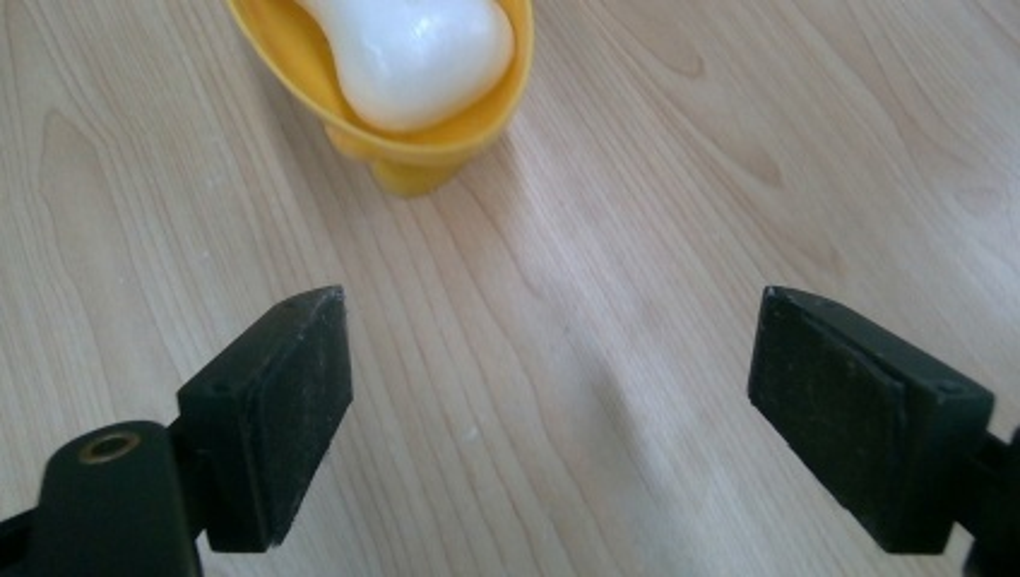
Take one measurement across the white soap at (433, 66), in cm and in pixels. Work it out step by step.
Physical size ≈ 4.5 cm
Edges: (337, 66), (506, 66)
Size in pixels = 506 - 337 = 169 px
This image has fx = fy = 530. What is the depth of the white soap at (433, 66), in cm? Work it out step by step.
Depth = focal length * physical size / size in pixels = 530 * 4.5 / 169 = 14.1 cm
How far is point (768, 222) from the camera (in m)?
0.179
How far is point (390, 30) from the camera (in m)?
0.135
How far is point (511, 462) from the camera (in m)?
0.161
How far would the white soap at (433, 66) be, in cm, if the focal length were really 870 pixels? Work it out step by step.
Depth = focal length * physical size / size in pixels = 870 * 4.5 / 169 = 23.2 cm
